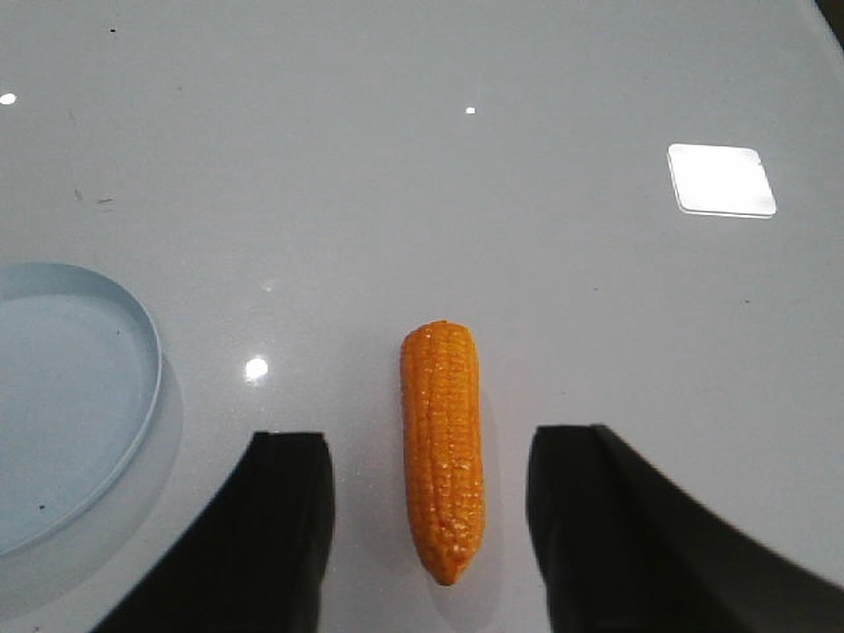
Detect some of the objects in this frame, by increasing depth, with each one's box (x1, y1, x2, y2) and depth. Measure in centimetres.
- light blue plate: [0, 262, 161, 555]; 39.1 cm
- white square: [669, 144, 777, 218]; 49.7 cm

